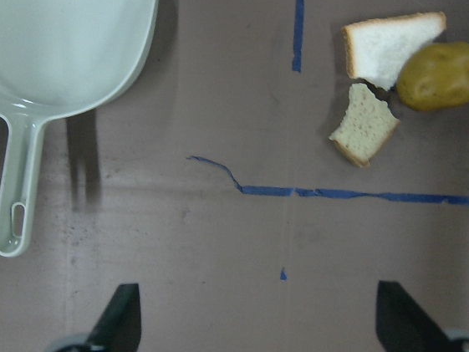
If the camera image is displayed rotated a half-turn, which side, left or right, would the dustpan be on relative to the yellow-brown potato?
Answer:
right
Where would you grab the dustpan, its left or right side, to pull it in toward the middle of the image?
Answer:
right
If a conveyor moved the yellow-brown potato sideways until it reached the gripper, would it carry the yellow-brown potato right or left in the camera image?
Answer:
left
